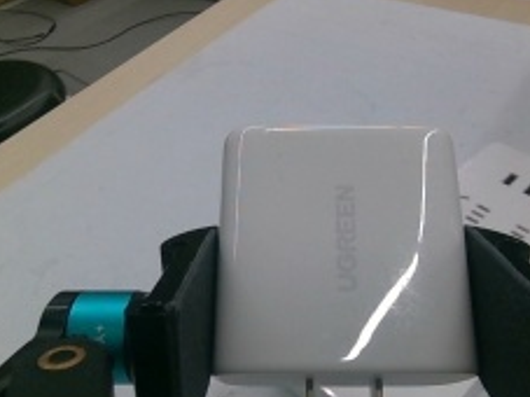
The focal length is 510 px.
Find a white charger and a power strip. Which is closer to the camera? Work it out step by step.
White charger: at (344, 311), depth ≈ 9.0 cm
Power strip: at (526, 199), depth ≈ 30.4 cm
Depths: 9.0 < 30.4
Answer: white charger
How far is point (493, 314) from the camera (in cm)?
8.5
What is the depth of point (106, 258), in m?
0.326
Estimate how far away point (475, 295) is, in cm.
9.1
